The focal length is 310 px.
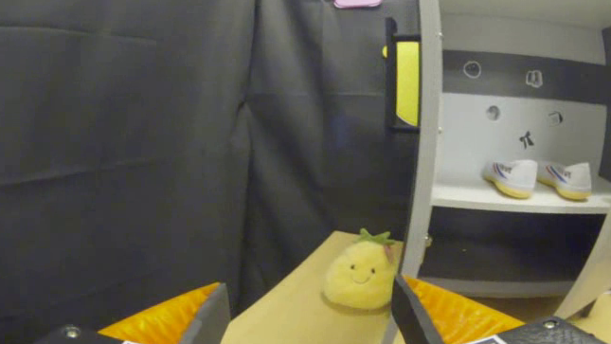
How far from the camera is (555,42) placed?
53.4 cm

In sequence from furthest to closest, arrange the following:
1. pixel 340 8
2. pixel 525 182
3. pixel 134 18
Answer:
pixel 340 8 → pixel 134 18 → pixel 525 182

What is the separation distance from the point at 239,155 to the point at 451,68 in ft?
2.760

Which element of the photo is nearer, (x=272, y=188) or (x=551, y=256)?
(x=551, y=256)

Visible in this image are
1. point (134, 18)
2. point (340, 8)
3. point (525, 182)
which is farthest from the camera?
point (340, 8)

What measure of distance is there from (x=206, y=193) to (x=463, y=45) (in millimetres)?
982

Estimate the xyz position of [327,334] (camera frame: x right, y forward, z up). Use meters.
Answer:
(0.049, 0.611, -0.431)

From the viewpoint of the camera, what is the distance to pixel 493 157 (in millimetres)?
707

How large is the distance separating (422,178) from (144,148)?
0.789 m

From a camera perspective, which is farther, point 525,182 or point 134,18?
point 134,18

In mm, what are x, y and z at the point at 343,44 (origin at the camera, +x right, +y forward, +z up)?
(142, 1023, 535)

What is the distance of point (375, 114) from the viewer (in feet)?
3.402

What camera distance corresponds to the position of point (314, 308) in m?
0.713

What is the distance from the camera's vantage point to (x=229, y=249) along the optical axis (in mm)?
1175

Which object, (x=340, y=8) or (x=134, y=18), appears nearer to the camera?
(x=134, y=18)

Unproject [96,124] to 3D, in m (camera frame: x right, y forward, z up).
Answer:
(-0.547, 0.644, 0.122)

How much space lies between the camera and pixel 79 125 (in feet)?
1.961

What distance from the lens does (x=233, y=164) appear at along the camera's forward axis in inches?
45.11

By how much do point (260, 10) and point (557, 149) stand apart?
124.6 centimetres

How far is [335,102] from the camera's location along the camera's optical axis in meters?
1.082

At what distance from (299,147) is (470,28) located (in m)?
0.778

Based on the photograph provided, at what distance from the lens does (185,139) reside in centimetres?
93.5

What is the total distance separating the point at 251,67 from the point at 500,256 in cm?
119.4
